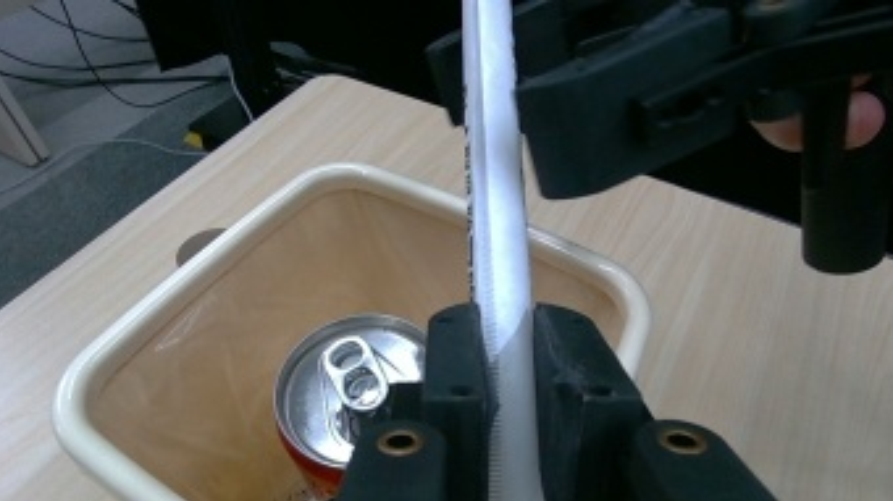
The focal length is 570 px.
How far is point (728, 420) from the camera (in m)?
0.349
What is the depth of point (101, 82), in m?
1.708
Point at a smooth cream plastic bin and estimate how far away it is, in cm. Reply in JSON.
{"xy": [348, 247], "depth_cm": 27.1}
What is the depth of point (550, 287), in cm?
23.9
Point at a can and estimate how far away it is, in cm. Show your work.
Location: (358, 355)
Endpoints: (290, 452), (393, 316)
Size in the image = √((393 − 290)² + (452 − 316)²) = 171 px
Physical size ≈ 5.3 cm
Depth = focal length × physical size ÷ size in the image = 570 × 5.3 ÷ 171 = 17.7 cm
